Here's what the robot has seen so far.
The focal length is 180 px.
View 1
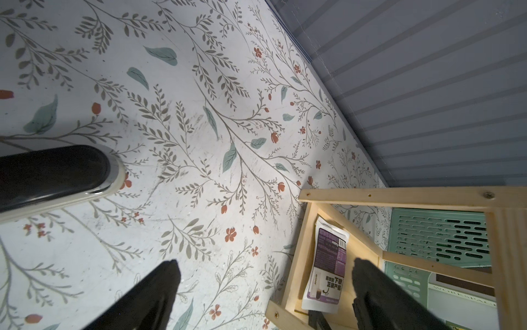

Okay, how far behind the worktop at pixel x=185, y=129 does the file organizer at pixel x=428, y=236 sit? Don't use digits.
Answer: Two hundred sixty-two millimetres.
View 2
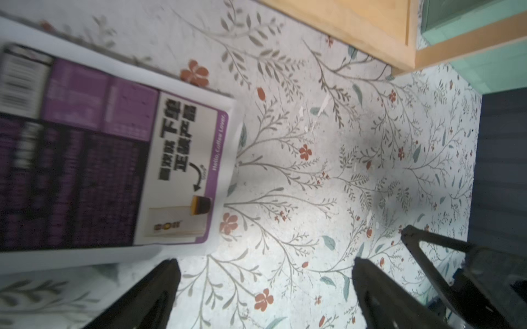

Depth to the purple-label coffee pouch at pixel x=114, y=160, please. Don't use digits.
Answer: Ninety millimetres.
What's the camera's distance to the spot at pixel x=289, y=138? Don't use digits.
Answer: One hundred fifty-six millimetres.
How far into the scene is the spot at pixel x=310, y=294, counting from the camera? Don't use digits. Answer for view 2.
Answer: One hundred eighty-two millimetres.
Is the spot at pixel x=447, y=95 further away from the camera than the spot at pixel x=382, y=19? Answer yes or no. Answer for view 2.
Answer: Yes.
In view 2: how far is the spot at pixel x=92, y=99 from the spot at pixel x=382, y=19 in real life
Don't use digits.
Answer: Two hundred thirty-three millimetres.
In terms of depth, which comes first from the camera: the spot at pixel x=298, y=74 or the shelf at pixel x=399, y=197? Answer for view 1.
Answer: The shelf at pixel x=399, y=197.
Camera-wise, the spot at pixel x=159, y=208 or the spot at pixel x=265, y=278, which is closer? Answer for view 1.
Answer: The spot at pixel x=159, y=208.
